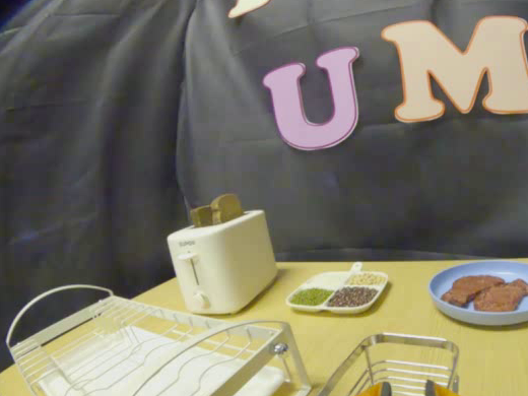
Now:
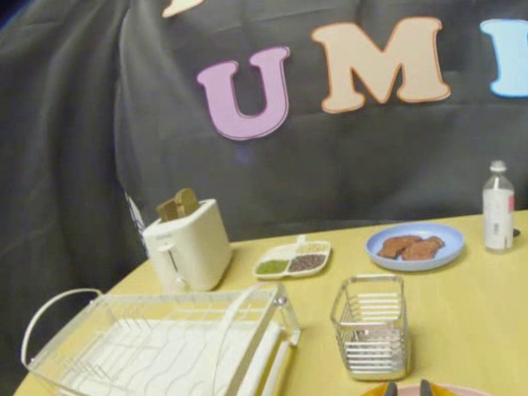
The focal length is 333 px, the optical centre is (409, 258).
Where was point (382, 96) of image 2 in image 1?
[465, 106]
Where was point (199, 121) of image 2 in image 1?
[264, 127]
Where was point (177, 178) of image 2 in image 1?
[235, 185]
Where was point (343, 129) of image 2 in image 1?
[420, 143]
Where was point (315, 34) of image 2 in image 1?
[386, 32]
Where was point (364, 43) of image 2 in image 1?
[441, 43]
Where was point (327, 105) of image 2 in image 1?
[401, 113]
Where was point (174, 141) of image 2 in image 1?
[236, 147]
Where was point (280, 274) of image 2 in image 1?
[317, 307]
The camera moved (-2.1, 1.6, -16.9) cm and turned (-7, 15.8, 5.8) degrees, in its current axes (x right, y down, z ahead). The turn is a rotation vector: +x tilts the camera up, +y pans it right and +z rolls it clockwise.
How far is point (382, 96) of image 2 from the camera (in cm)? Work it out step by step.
Same point in image 1: (465, 106)
Lens distortion: too large to triangulate
Estimated depth ≈ 81.9 cm
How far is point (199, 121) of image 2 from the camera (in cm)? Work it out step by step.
Same point in image 1: (264, 127)
Lens distortion: too large to triangulate
Estimated depth ≈ 78.0 cm
